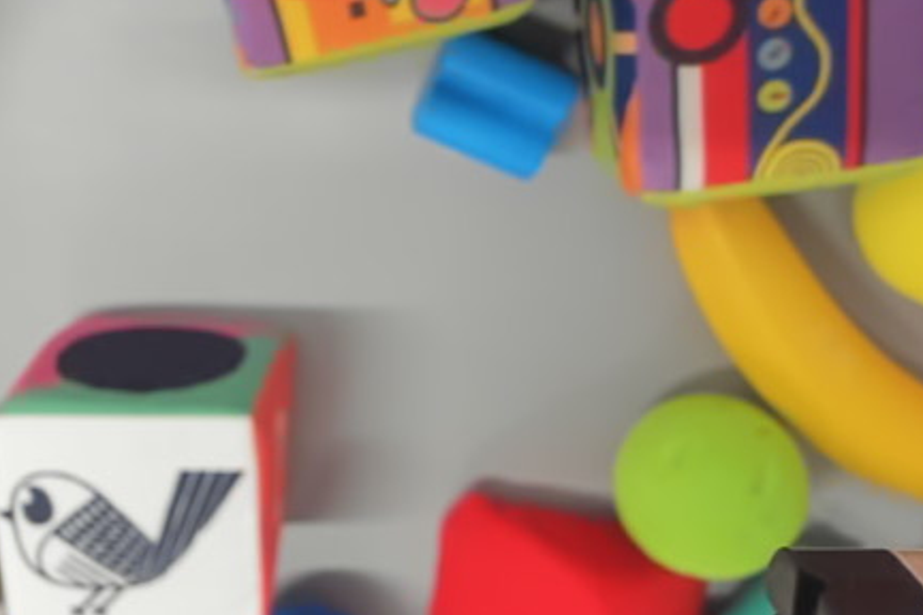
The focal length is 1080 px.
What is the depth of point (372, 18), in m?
0.27
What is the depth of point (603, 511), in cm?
40.2
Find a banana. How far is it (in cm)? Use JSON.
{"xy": [877, 419], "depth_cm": 35.1}
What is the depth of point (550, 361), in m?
0.38
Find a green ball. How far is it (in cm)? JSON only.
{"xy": [710, 475], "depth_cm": 34.1}
